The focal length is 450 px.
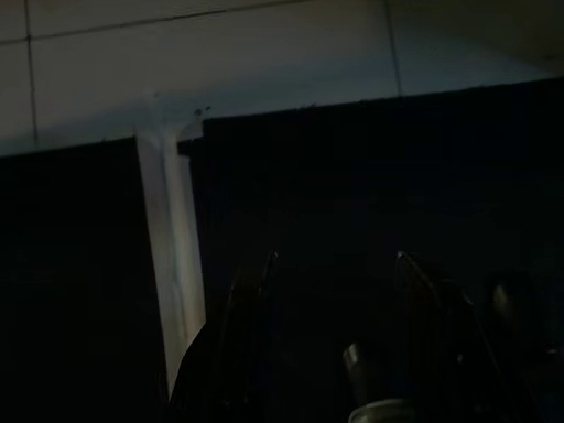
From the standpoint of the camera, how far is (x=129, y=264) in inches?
26.02

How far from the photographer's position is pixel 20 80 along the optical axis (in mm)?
732

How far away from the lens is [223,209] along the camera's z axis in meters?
0.665

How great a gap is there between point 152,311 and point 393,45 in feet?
1.765

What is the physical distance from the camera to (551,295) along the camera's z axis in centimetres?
61.8

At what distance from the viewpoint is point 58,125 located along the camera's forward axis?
0.708m

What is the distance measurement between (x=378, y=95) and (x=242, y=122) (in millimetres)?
209

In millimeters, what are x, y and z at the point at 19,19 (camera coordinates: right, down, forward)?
(-433, -317, 755)

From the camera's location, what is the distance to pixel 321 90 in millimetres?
682

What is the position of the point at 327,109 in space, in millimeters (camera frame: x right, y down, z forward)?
(69, -154, 675)

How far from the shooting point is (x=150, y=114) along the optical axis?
69.4 centimetres

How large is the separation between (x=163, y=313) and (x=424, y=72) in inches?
20.82

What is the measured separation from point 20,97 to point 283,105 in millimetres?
421

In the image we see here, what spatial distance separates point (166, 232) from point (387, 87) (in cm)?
39.5

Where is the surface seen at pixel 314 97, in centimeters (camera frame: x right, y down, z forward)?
(5.0, -17.3, 68.1)

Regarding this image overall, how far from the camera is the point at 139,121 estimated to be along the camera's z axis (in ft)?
2.274

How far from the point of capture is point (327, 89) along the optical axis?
0.681m

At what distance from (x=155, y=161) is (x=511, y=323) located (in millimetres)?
564
